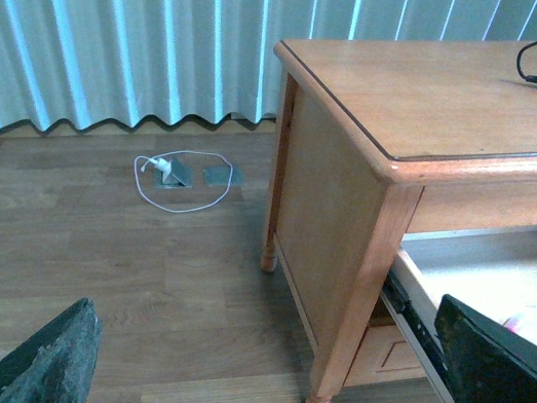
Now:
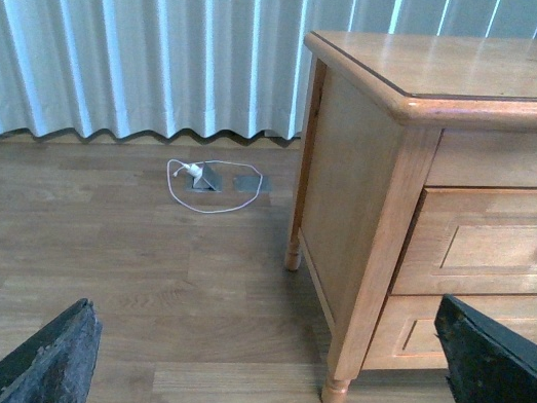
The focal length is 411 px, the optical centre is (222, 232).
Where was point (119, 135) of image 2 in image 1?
[80, 126]
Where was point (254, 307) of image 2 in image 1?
[234, 316]
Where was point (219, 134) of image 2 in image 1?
[184, 119]
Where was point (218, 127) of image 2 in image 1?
[183, 113]
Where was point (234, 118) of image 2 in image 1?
[199, 103]
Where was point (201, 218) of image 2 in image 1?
[174, 219]
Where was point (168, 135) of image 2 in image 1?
[132, 124]
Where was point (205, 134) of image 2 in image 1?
[171, 121]
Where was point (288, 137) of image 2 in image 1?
[255, 120]
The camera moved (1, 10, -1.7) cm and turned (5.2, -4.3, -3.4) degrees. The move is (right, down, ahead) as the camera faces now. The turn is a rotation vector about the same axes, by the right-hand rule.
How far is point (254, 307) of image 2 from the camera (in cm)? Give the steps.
In image 1: (234, 316)
Lens distortion: small
Without the rotation = (234, 316) rotated by (-5.2, 4.3, 3.4) degrees = (259, 358)
Disparity in y = 358 - 307 = 51 px
Pixels from centre = 358 - 232 = 126 px
Depth = (focal length × move down - pixels from centre × move ahead) / disparity = (411 × 10 - 126 × (-1.7)) / 51 = (4110 - (-214.2)) / 51 = 4324.2 / 51 = 84.8 cm
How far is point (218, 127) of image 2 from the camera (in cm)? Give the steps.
In image 1: (183, 113)
Lens distortion: small
Without the rotation = (183, 113) rotated by (-5.2, 4.3, 3.4) degrees = (220, 152)
Disparity in y = 152 - 127 = 25 px
Pixels from centre = 152 - 232 = -80 px
Depth = (focal length × move down - pixels from centre × move ahead) / disparity = (411 × 10 - (-80) × (-1.7)) / 25 = (4110 - 136) / 25 = 3974 / 25 = 159.0 cm
